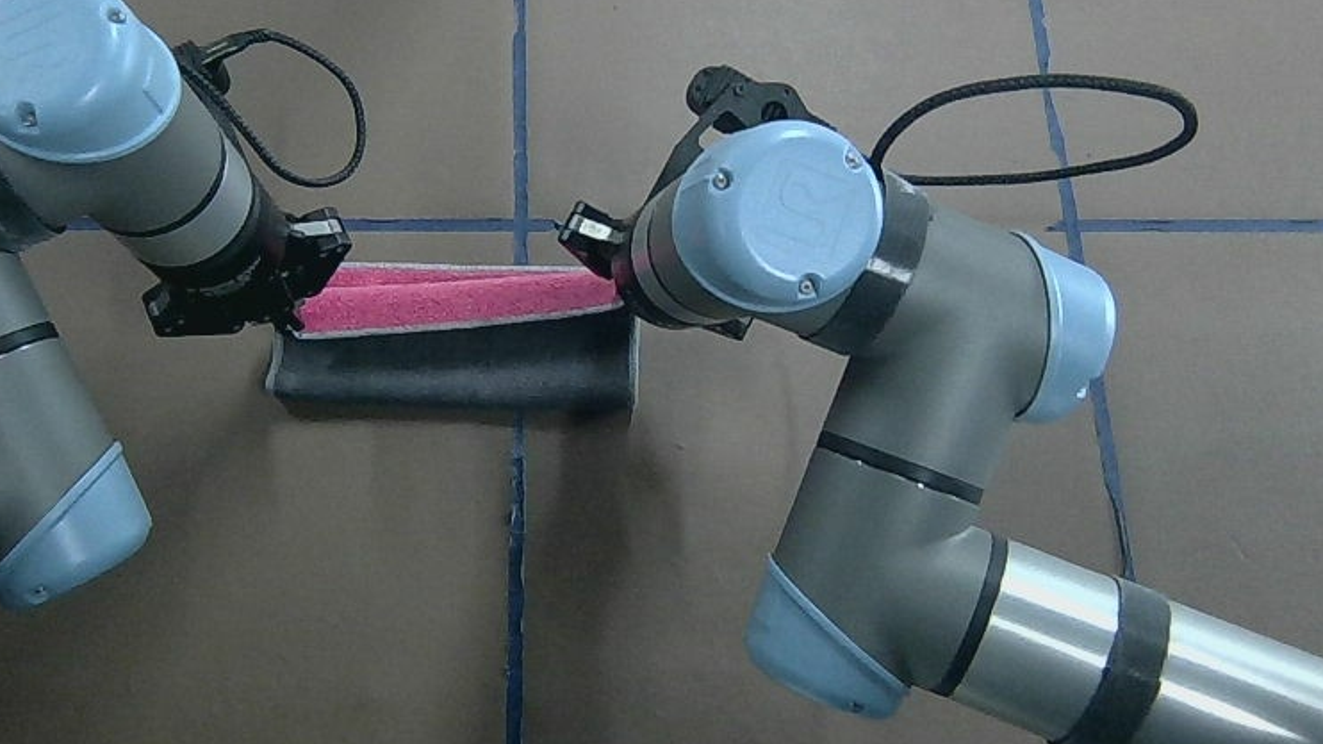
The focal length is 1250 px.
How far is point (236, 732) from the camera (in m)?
0.772
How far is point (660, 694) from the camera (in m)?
0.784
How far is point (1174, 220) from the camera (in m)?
0.901
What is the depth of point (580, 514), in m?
0.823
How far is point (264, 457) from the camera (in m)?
0.833
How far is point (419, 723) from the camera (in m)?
0.773
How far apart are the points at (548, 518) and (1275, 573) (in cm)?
47.7
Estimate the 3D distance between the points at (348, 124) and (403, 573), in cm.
34.1
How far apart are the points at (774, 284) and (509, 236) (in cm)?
42.6
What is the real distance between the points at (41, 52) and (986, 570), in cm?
43.9
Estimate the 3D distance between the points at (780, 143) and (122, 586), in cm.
52.9
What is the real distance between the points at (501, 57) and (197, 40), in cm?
23.2
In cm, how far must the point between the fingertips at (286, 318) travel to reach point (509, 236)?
17.5
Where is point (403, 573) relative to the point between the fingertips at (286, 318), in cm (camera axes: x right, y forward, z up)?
7.8, -0.8, -16.6
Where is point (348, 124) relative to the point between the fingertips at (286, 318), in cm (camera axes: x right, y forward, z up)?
2.3, 11.0, 14.9
